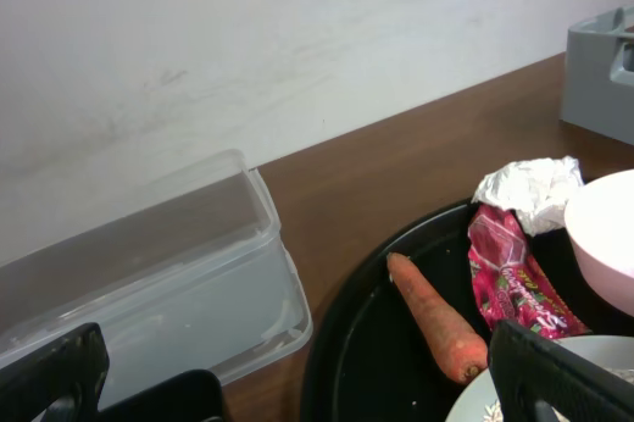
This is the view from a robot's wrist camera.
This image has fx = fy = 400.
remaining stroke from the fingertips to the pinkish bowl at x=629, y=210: 181 mm
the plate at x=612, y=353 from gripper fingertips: 211 mm
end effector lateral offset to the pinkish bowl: Right: 238 mm
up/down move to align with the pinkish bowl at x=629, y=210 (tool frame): Down: 57 mm
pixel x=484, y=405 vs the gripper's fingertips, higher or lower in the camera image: Lower
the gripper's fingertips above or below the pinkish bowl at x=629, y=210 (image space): Below
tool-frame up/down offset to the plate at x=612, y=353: Down: 94 mm
